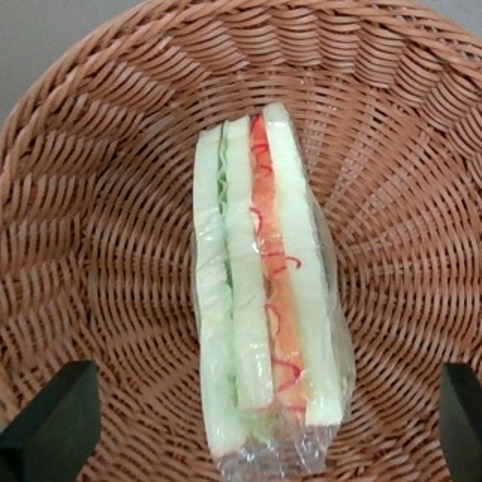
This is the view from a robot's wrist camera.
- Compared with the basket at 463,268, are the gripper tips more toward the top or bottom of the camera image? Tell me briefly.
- The gripper tips are nearer the bottom of the camera image than the basket at 463,268.
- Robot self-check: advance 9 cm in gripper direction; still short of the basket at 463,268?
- yes
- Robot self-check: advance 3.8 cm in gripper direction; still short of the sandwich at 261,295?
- yes
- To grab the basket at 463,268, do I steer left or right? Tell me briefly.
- From the hand's current position, the basket at 463,268 is to the right.
